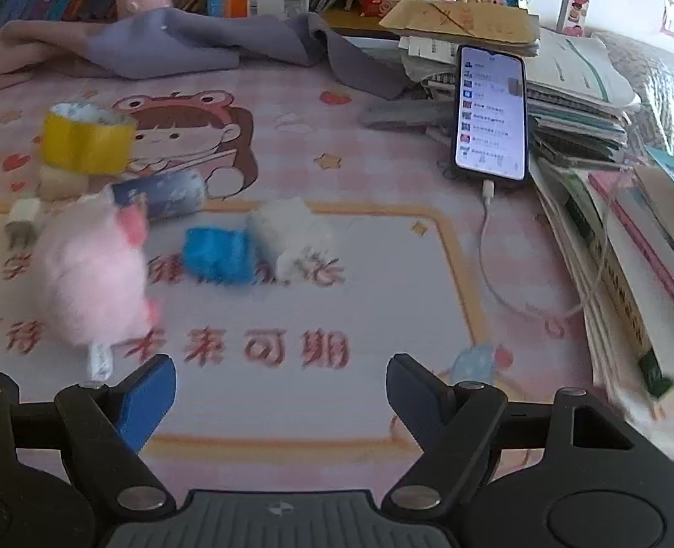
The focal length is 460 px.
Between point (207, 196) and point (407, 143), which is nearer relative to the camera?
point (207, 196)

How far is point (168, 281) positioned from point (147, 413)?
0.21 meters

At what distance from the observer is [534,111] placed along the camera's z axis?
45.3cm

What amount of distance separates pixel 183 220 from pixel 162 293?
0.07 metres

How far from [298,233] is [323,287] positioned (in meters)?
0.04

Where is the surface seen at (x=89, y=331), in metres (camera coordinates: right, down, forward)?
(-0.135, 0.033, 0.230)

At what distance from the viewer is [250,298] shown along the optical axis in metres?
0.30

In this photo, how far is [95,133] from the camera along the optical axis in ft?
1.08

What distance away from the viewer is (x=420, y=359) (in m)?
0.28

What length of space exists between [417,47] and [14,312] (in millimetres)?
449

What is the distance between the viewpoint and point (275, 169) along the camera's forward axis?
40.5cm

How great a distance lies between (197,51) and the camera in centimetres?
52.3

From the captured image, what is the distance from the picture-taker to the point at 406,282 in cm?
32.6

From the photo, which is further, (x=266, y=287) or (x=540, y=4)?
(x=540, y=4)

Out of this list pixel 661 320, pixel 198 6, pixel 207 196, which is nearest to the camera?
pixel 661 320

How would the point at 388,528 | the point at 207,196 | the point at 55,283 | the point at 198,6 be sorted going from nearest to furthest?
1. the point at 388,528
2. the point at 55,283
3. the point at 207,196
4. the point at 198,6

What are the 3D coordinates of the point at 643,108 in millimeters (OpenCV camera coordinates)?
(580, -291, 690)

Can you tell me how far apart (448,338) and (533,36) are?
36.5cm

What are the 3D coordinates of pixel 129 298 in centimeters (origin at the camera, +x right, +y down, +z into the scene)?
(-11.4, 1.5, 24.1)

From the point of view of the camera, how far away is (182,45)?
1.686 feet

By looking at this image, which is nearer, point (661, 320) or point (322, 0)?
point (661, 320)

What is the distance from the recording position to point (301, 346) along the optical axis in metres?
0.28

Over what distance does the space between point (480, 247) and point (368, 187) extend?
10.9 centimetres
